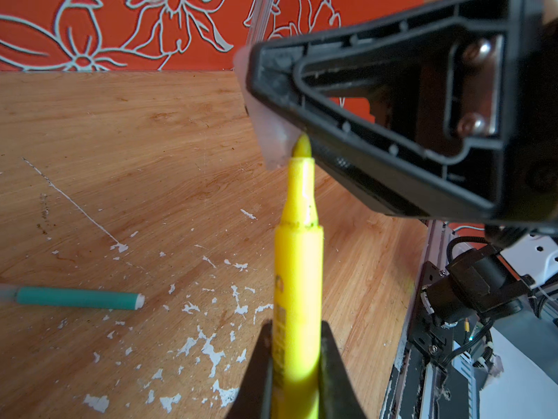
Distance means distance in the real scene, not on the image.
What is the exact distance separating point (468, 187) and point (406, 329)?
0.38 meters

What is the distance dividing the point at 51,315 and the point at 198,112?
0.41 metres

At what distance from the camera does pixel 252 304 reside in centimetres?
30.4

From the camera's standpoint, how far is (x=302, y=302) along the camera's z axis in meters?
0.07

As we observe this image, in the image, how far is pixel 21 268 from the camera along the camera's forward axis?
0.24 meters

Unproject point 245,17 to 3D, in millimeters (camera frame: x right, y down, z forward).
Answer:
(-98, -533, 686)

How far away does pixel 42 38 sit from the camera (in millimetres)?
420

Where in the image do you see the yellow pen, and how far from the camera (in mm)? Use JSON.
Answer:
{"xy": [299, 276], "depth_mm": 68}

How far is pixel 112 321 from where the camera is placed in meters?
0.24

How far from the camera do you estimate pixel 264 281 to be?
0.33 m

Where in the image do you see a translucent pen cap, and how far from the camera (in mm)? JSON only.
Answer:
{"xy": [268, 137], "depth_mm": 79}

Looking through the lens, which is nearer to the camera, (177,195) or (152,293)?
(152,293)

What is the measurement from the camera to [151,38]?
0.54m

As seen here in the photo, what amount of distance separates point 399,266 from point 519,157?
44.2 cm

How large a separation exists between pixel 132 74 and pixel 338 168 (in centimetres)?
59.7

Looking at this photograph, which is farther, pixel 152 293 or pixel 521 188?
pixel 152 293

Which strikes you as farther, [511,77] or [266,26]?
[266,26]

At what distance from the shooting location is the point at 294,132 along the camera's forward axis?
0.251 ft

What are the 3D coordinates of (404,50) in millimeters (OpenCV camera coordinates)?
(42, -50, 76)
